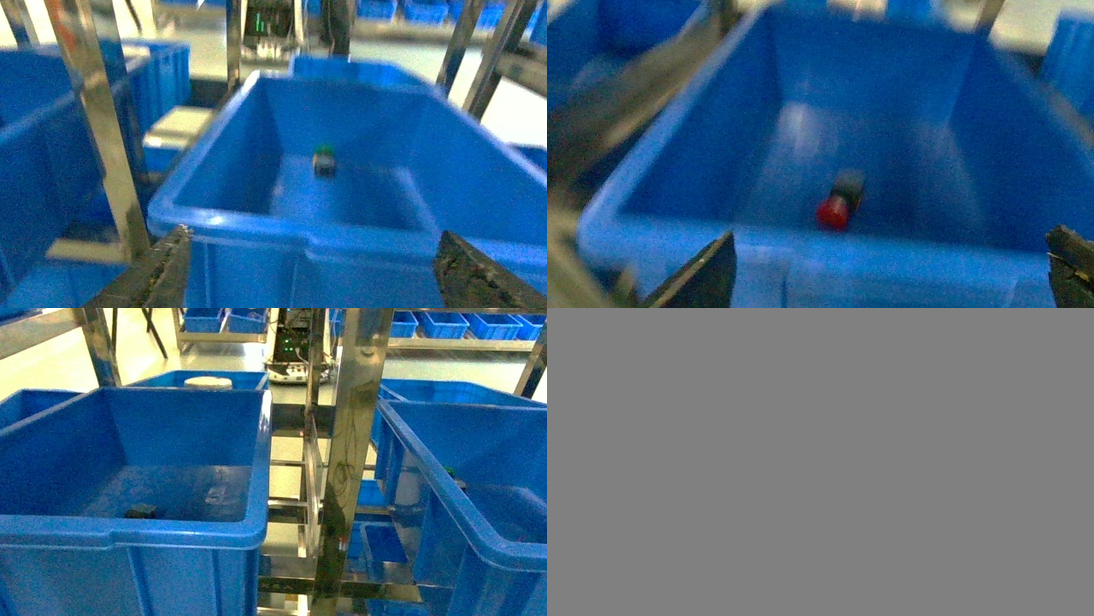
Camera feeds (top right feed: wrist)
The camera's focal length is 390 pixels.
In this image, how far are the gripper's fingertips from the red-capped button at (x=840, y=204)? Tell me briefly.
Approximately 35.1cm.
